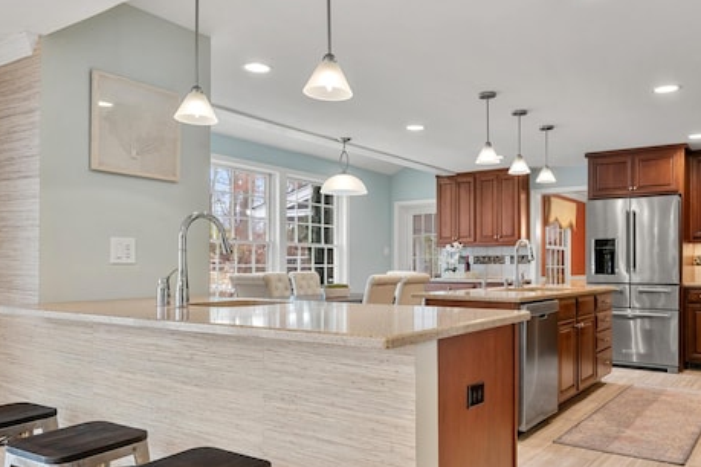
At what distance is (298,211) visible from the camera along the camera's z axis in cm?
739

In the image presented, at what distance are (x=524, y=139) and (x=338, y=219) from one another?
10.2 ft

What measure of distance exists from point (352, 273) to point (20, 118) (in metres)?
5.77

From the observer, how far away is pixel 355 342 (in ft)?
4.29

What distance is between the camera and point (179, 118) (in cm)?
257

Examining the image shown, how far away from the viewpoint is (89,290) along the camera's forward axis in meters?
2.55

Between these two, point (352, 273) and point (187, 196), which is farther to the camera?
point (352, 273)

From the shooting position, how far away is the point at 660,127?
5.02 m

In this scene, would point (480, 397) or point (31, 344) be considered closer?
point (480, 397)

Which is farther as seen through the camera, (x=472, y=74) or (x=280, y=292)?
(x=280, y=292)

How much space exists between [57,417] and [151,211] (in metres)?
1.02

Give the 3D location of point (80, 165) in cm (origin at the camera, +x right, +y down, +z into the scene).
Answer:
(-112, -28, 254)

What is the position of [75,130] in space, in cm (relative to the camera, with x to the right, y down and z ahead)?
(-114, -42, 253)

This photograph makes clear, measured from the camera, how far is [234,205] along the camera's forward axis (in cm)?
659

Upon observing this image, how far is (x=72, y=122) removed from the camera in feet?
8.28

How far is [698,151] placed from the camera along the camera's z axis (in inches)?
232

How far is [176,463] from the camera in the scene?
148 cm

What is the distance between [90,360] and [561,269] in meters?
6.91

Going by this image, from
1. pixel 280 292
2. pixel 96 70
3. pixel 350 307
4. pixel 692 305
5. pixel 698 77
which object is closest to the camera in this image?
pixel 350 307

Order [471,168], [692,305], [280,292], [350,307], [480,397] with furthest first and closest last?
[471,168], [692,305], [280,292], [350,307], [480,397]

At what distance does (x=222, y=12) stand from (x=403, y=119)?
2.37 m

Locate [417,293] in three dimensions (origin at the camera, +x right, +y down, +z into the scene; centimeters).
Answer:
(50, 45, 423)

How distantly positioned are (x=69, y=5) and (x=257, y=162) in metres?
4.56
